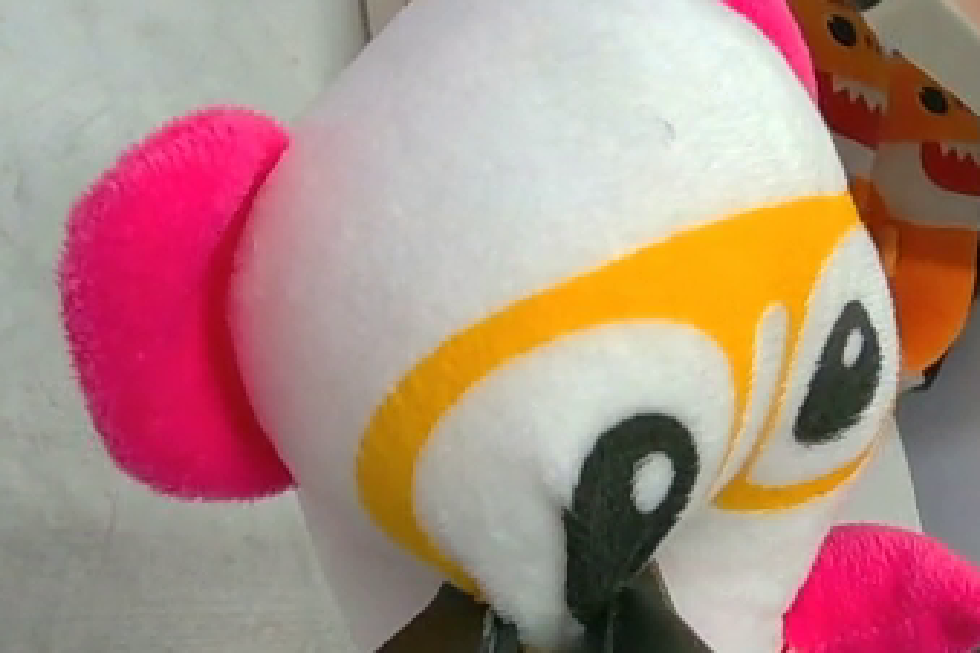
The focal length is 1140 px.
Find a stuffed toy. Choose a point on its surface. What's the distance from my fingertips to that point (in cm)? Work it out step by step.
Where the fingertips would meet: pixel (580, 536), depth ≈ 14.9 cm
Stuffed toy: pixel (539, 307), depth ≈ 10.6 cm
Forward = object depth - fingertip depth = 10.6 - 14.9 = -4.3 cm
Right of the fingertips ≈ -0.2 cm
Down from the fingertips ≈ -2.6 cm
Distance = sqrt(forward^2 + right^2 + down^2) = sqrt((-4.3)^2 + (-0.2)^2 + (-2.6)^2) = 5.0 cm
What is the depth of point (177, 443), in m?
0.122
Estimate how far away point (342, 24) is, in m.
0.472
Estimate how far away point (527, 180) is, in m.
0.109
